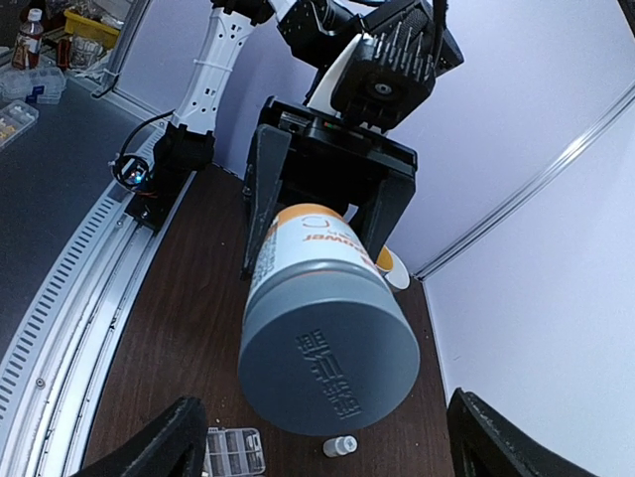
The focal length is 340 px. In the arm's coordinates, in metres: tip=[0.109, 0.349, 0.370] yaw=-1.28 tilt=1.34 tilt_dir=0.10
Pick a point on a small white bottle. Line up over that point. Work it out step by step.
Small white bottle: at (338, 446)
Where the gripper would land: (327, 416)
Gap right in the image ≈ 0.271 m
Gap up in the image ≈ 0.088 m (measured in the arm's xy plane; from this camera angle, the point appears below the landing spot)
Image right, in the arm's axes = (cos(yaw), sin(yaw)) = (cos(-1.28), sin(-1.28)) = (0.287, -0.958)
Image up, in the arm's axes = (-sin(yaw), cos(yaw)) = (0.958, 0.287)
Move = gap right · image right + gap up · image up = 0.271 · (0.287, -0.958) + 0.088 · (0.958, 0.287) = (0.162, -0.234) m
New position = tip + move = (0.109, 0.349) + (0.162, -0.234) = (0.271, 0.115) m
Length of the move = √(0.162² + (-0.234)²) = 0.285 m
Lined up already (within 0.02 m)? 0.285 ≥ 0.02, so no
